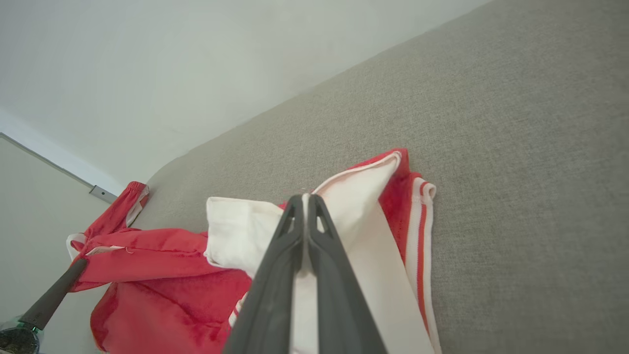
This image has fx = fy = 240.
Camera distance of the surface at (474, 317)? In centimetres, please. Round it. 12 centimetres.
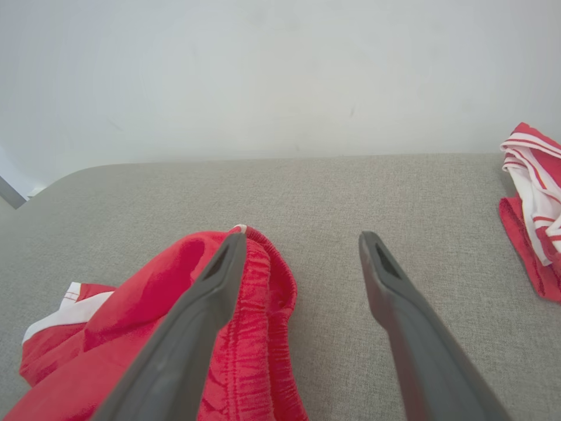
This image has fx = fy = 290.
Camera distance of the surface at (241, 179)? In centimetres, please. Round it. 38 centimetres.
